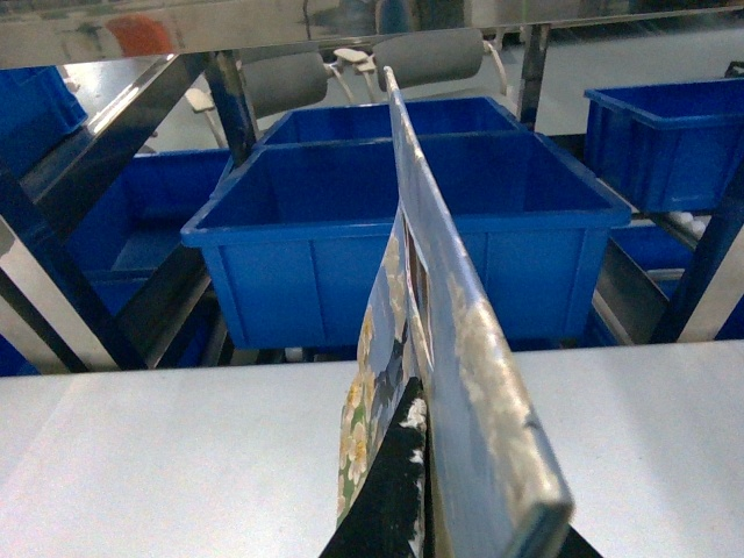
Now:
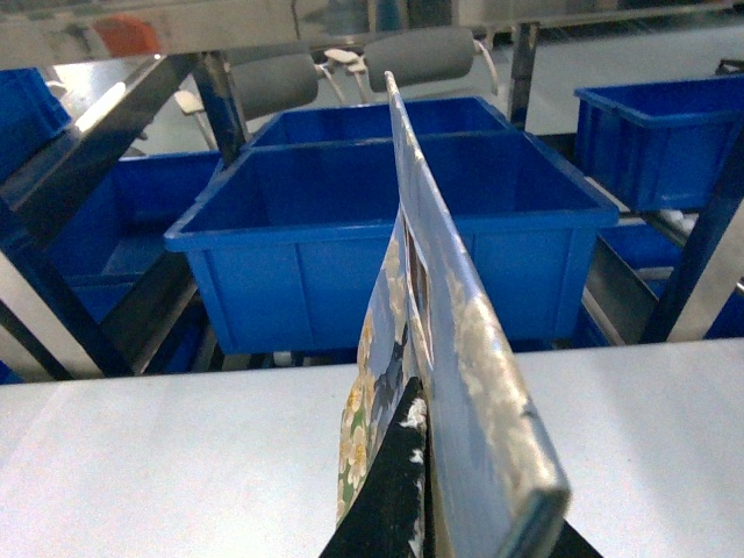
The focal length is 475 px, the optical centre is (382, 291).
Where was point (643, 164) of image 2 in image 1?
[653, 166]
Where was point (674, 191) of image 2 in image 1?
[685, 193]
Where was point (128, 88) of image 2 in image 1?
[142, 86]
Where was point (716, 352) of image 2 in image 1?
[728, 354]
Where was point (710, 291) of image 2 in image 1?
[722, 293]
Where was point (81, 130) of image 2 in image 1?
[98, 127]
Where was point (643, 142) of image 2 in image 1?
[654, 143]
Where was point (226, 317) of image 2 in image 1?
[238, 313]
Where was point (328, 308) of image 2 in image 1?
[339, 305]
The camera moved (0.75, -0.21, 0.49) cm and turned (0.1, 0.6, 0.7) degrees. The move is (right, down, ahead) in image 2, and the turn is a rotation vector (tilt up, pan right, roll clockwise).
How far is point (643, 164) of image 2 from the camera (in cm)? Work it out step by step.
Same point in image 1: (653, 166)
Lens distortion: small
Without the rotation = (653, 166) rotated by (-0.1, -0.6, -0.7) degrees = (645, 164)
Parallax in x = 645 - 643 = 2 px, too small to triangulate
Estimated depth ≈ 78.9 cm
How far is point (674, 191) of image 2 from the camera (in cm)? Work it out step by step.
Same point in image 1: (685, 193)
Lens distortion: small
Without the rotation = (685, 193) rotated by (-0.1, -0.6, -0.7) degrees = (677, 191)
Parallax in x = 677 - 674 = 3 px, too small to triangulate
Estimated depth ≈ 81.6 cm
